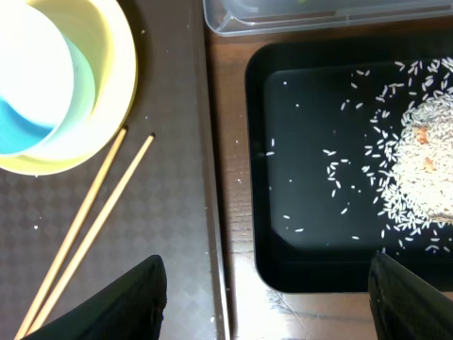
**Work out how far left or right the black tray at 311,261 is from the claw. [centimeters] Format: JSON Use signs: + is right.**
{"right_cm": 4.3}

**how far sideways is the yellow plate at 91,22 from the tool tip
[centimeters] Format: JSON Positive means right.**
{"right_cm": -15.5}

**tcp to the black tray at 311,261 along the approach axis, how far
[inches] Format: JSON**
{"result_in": 5.4}

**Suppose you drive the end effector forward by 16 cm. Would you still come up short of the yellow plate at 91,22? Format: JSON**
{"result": true}

